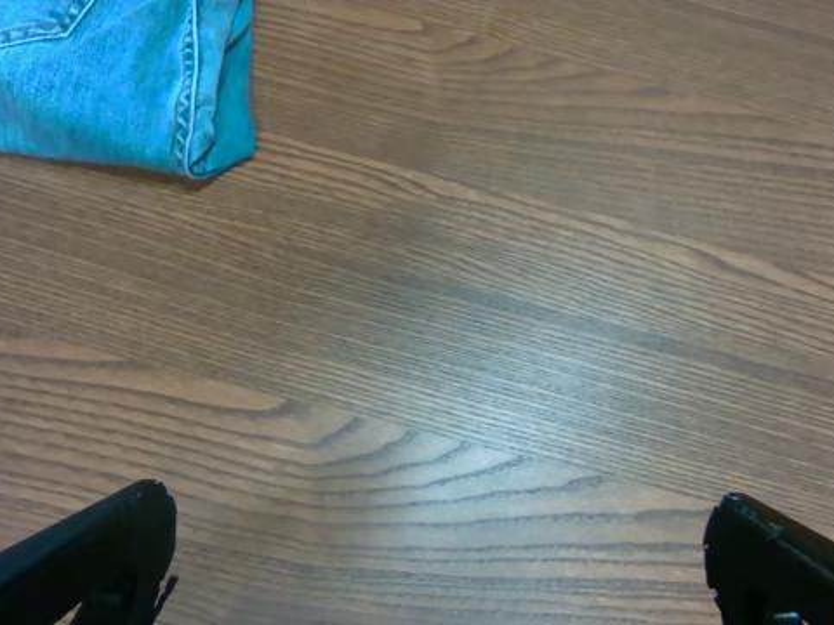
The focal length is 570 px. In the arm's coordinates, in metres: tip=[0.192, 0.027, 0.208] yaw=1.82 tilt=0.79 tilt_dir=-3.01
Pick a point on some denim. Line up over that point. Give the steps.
Denim: pixel (98, 80)
Spot straight below the gripper: (392, 506)
Error right in the picture ≈ -0.173 m
Error up in the picture ≈ 0.221 m
Picture right, in the arm's axes = (cos(yaw), sin(yaw)) = (cos(1.82), sin(1.82)) = (-0.247, 0.969)
Picture up, in the arm's axes = (-sin(yaw), cos(yaw)) = (-0.969, -0.247)
Move = error right × picture right + error up × picture up = -0.173 × (-0.247, 0.969) + 0.221 × (-0.969, -0.247) = (-0.171, -0.222) m
New position = tip + move = (0.192, 0.027) + (-0.171, -0.222) = (0.021, -0.195) m
Length of the move = √((-0.171)² + (-0.222)²) = 0.280 m
Lined up before the move (within 0.02 m)? 0.280 ≥ 0.02, so no
